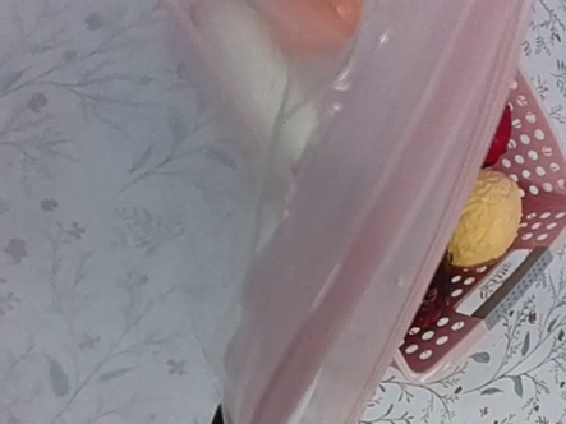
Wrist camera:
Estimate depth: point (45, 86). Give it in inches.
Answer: Estimated at 10.6 inches.
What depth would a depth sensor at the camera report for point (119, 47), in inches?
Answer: About 11.2 inches from the camera.
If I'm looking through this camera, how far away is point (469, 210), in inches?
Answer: About 11.0 inches from the camera.
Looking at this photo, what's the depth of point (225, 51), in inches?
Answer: Maybe 11.5 inches.
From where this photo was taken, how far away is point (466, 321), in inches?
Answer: 10.4 inches or so.
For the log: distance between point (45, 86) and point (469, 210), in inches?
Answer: About 12.1 inches, straight-line.
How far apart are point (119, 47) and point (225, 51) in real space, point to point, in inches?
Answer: Somewhere around 3.1 inches.
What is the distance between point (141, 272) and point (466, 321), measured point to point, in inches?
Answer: roughly 8.6 inches
